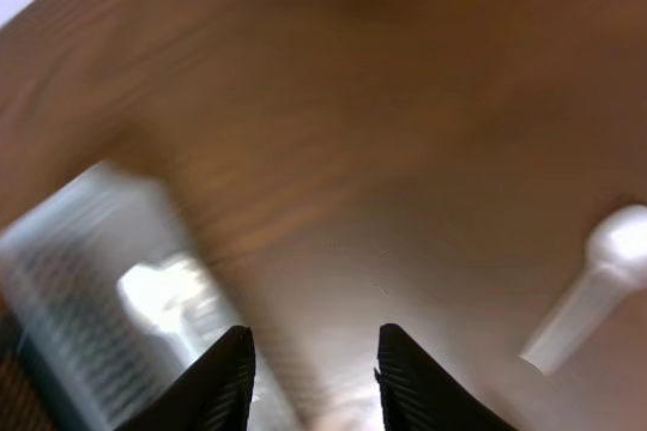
### How far do I shift left or right to line up with the white spoon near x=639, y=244, in centimetres? A rough figure will do. Digits only. Positive means right.
29

### Is the gripper going to be short of the white spoon even after moving 10 centimeters in the direction it points? Return a boolean.
true

